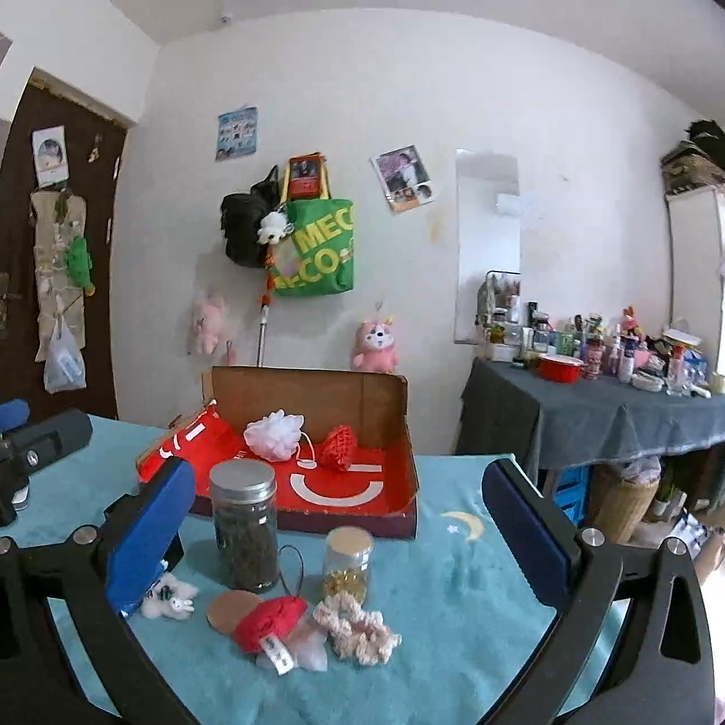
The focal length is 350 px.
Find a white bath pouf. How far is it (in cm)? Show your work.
Pixel: (275, 434)
Opposite edges: (246, 427), (299, 441)
Size in the image = √((299 − 246)² + (441 − 427)²) = 55 px
Physical size ≈ 8.9 cm
Depth = focal length × physical size ÷ size in the image = 350 × 8.9 ÷ 55 = 56.6 cm
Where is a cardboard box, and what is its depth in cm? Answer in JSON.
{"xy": [397, 408], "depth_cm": 59.6}
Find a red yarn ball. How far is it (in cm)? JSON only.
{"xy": [269, 620], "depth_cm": 20.6}
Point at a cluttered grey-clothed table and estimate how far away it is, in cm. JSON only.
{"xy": [595, 414], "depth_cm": 75.6}
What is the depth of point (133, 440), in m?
0.590
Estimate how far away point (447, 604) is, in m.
0.259
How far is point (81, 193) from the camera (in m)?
1.232
